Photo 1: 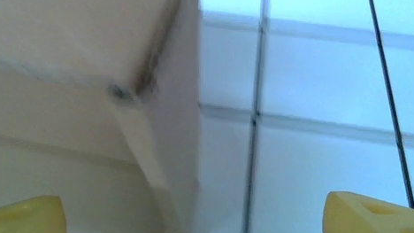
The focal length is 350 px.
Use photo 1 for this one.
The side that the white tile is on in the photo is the right.
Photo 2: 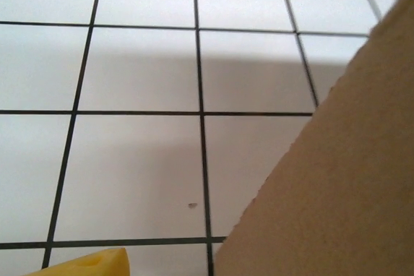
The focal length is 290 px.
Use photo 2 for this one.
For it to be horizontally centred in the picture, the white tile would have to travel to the right.
